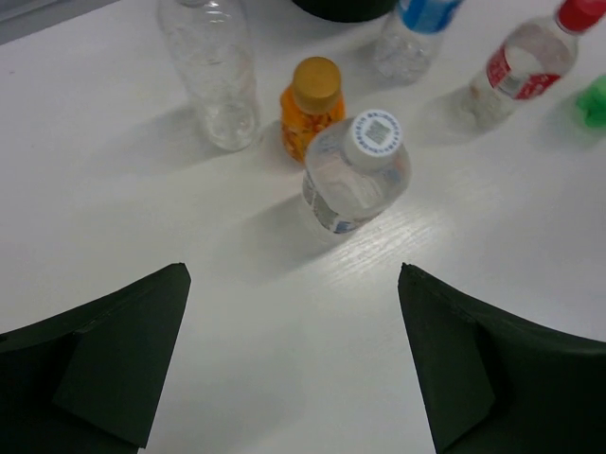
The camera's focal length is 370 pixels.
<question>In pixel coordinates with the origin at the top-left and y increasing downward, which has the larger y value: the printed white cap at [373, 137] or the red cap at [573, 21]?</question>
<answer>the printed white cap</answer>
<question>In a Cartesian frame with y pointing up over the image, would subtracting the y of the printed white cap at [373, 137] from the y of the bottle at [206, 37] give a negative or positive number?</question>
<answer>positive</answer>
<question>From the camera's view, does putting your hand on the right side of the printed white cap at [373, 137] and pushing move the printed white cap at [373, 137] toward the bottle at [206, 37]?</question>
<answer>yes</answer>
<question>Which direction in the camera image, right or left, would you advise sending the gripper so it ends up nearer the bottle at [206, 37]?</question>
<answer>left</answer>
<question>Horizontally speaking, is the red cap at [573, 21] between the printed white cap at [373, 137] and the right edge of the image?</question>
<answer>yes</answer>
